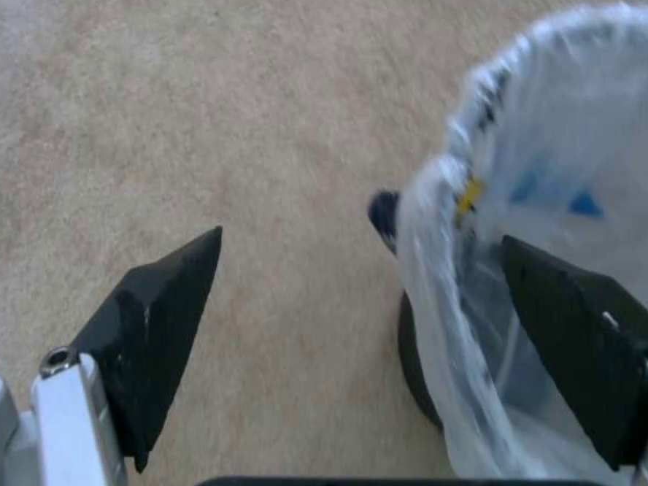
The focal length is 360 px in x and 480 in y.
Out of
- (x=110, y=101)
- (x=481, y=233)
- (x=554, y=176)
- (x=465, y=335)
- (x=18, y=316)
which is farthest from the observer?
(x=110, y=101)

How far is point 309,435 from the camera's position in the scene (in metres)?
0.396

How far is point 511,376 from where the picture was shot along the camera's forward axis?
39.8 centimetres

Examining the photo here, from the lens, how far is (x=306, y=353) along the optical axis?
41.7 cm

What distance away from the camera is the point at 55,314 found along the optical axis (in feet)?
1.403

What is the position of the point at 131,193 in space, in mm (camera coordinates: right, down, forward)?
(-248, -48, 465)

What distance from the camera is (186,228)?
17.81 inches

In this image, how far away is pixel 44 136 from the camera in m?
0.492

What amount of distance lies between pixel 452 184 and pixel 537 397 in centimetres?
30.6

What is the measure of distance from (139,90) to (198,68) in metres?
0.085

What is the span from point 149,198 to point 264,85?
0.191 metres

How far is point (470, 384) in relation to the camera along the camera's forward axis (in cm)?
17.2

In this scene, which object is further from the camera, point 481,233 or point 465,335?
point 481,233

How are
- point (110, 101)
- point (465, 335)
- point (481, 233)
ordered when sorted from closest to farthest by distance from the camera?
point (465, 335) < point (481, 233) < point (110, 101)

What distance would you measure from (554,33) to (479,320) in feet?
0.907

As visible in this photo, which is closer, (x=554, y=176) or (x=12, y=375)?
(x=554, y=176)

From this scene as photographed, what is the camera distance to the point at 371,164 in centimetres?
47.2

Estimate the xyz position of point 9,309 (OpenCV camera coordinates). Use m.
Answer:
(-0.374, 0.060, 0.429)

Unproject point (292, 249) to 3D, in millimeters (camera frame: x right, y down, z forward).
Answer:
(-38, 6, 446)

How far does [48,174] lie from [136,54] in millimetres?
171

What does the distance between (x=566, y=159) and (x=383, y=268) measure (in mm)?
217

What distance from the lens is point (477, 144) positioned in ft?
0.693

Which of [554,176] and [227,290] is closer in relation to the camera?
[554,176]
